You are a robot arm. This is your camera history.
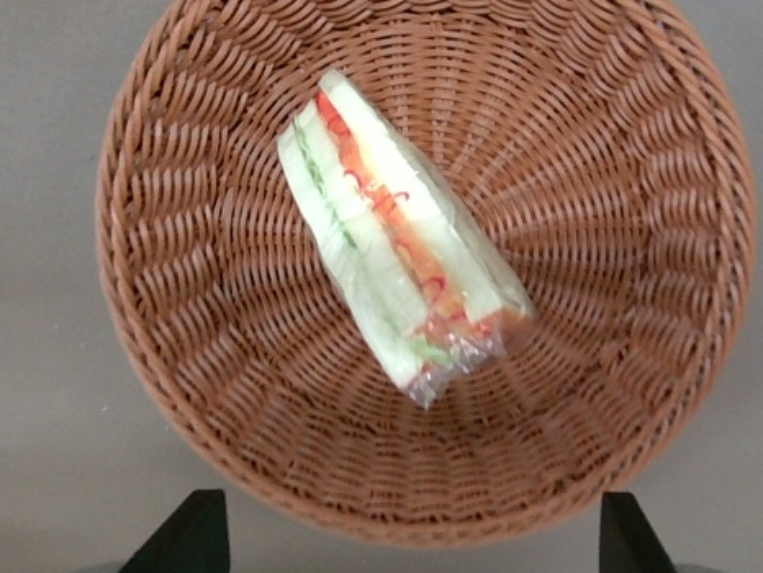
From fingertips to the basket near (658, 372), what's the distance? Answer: about 17.7 cm
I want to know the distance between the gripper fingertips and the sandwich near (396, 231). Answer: about 10.5 cm
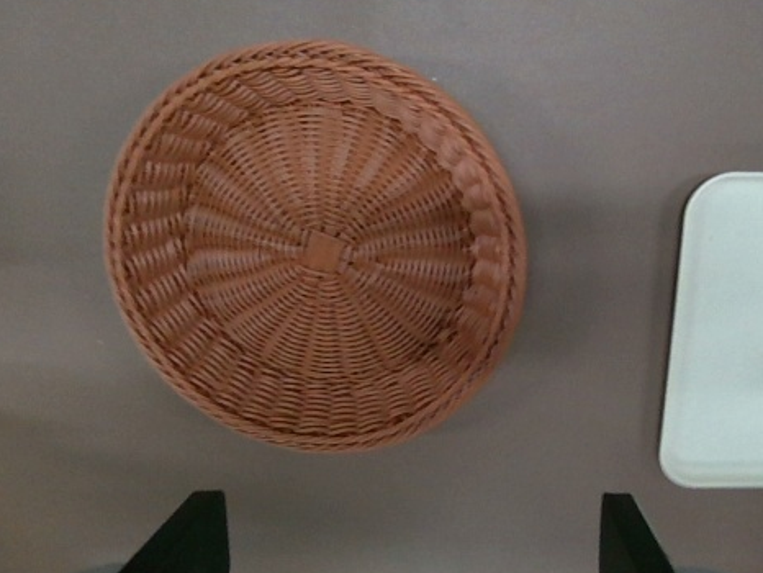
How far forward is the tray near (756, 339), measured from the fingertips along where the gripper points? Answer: about 34.2 cm
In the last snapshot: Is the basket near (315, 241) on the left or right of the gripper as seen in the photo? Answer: left
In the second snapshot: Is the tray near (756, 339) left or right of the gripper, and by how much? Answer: 24.8 cm to the right
